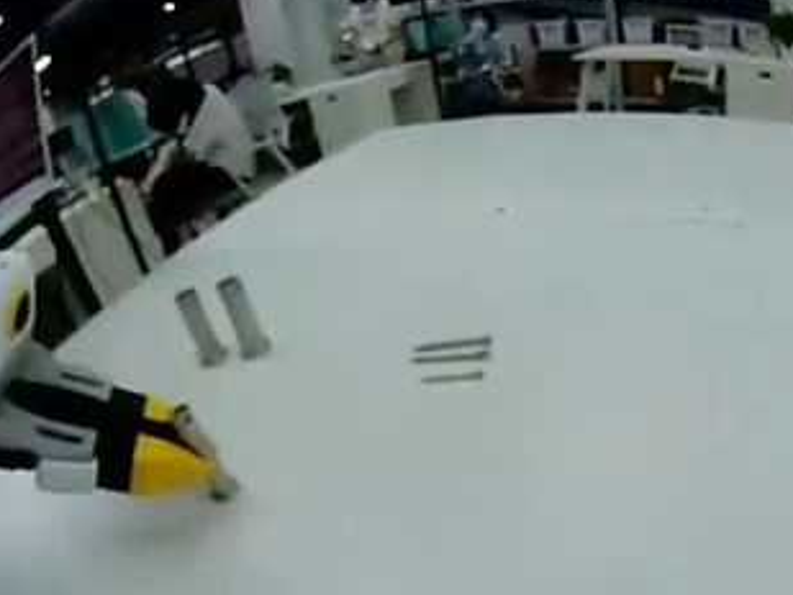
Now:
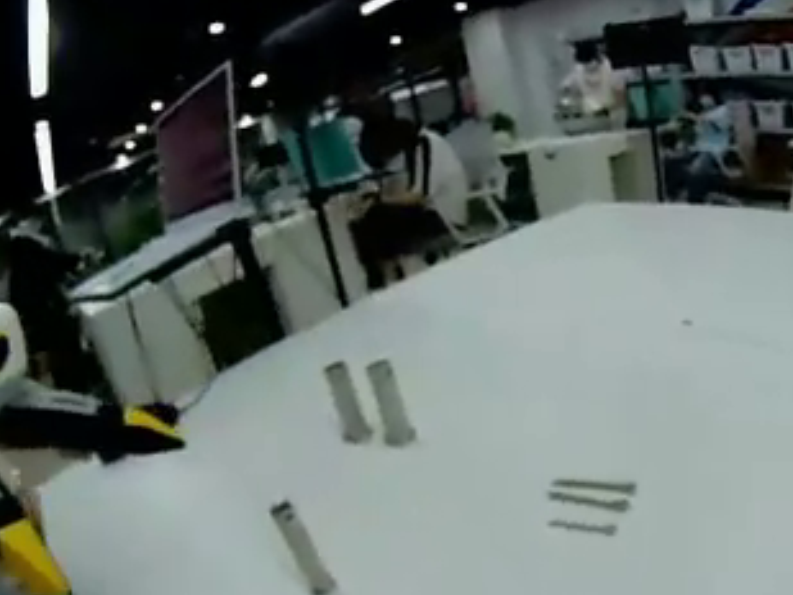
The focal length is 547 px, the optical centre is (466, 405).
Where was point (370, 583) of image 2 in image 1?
[272, 474]
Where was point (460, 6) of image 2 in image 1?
out of view
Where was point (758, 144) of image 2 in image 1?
[539, 62]
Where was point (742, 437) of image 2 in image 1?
[577, 286]
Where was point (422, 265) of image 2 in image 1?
[215, 220]
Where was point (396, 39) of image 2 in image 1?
[170, 6]
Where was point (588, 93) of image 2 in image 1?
[365, 32]
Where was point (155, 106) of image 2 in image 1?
out of view
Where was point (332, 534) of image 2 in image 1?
[219, 446]
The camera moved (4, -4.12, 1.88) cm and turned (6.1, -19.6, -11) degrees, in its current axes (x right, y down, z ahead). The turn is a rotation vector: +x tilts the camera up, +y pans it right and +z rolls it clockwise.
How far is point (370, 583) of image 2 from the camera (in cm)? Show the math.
In image 1: (272, 474)
Lens distortion: too large to triangulate
Depth by eye ~ 29.8 cm
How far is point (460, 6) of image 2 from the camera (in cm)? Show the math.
In image 1: out of view, so can't triangulate
Depth by eye ~ 506.0 cm
